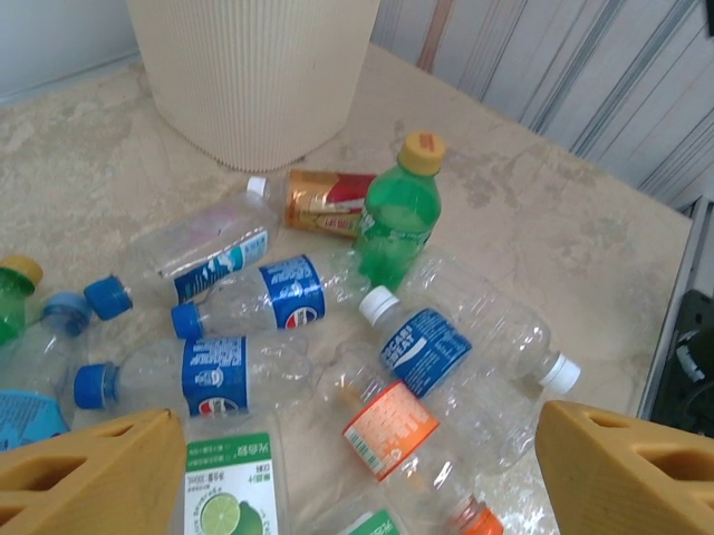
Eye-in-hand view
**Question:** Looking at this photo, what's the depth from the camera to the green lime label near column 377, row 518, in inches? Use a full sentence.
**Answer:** Relative to the camera, the green lime label near column 377, row 518 sits at a depth of 10 in.

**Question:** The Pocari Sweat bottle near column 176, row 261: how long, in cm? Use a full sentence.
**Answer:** The length of the Pocari Sweat bottle near column 176, row 261 is about 16 cm.

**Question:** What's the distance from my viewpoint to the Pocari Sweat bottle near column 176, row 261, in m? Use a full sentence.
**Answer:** The Pocari Sweat bottle near column 176, row 261 is at a depth of 0.34 m.

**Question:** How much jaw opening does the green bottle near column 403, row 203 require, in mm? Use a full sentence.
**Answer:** Width-wise, the green bottle near column 403, row 203 comes in at 58 mm.

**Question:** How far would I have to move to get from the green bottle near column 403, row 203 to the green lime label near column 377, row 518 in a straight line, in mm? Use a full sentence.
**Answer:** The actual distance between the green bottle near column 403, row 203 and the green lime label near column 377, row 518 is close to 215 mm.

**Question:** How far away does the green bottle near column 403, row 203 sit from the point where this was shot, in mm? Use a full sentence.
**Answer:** The distance between the lens and the green bottle near column 403, row 203 is 331 mm.

